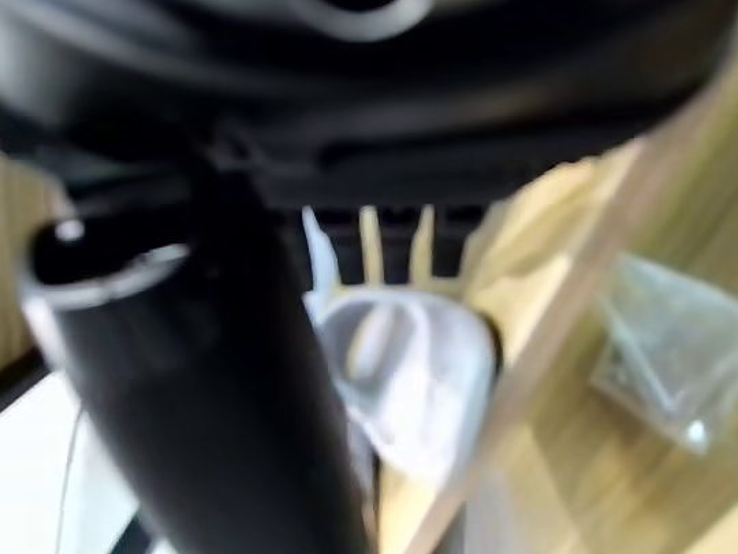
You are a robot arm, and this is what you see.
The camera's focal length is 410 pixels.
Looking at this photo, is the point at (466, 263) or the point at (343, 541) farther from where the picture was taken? the point at (466, 263)
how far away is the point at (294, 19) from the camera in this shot 4.2cm
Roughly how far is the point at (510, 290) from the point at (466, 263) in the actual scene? 4.9cm
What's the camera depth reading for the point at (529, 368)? 16.3cm
